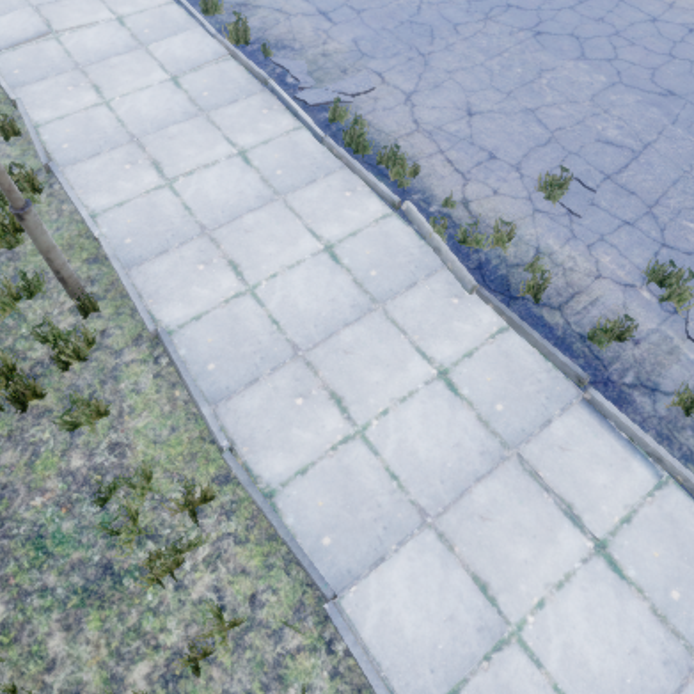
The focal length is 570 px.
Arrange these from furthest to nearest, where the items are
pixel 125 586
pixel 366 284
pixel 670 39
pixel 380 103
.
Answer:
pixel 670 39
pixel 380 103
pixel 366 284
pixel 125 586

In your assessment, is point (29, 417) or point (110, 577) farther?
point (29, 417)

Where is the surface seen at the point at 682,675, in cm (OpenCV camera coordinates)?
(251, 242, 439)

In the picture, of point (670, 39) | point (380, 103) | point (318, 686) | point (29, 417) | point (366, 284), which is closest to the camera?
point (318, 686)

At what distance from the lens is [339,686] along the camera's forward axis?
14.4ft

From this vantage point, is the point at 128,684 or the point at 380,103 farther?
the point at 380,103

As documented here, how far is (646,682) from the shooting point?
437 centimetres

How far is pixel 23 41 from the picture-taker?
335 inches

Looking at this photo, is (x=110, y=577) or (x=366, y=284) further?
(x=366, y=284)

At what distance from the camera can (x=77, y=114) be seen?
25.2 feet

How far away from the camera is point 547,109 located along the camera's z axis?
7.79 m

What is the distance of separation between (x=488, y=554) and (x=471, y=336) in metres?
2.10

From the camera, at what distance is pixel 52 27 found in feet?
28.5

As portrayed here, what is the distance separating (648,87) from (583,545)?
6970 millimetres

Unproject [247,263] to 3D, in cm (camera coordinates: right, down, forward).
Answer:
(-110, -96, 637)

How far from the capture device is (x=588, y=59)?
8.43m

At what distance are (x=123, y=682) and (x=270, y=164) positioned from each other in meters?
5.52

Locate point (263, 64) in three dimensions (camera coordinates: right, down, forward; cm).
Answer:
(-126, -431, 830)

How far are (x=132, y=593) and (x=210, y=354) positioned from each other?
214cm

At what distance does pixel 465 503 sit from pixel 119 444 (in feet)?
10.2

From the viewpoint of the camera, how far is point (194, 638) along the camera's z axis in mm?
4573

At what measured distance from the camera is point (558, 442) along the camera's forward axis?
5249 millimetres

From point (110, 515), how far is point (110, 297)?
2.29 m
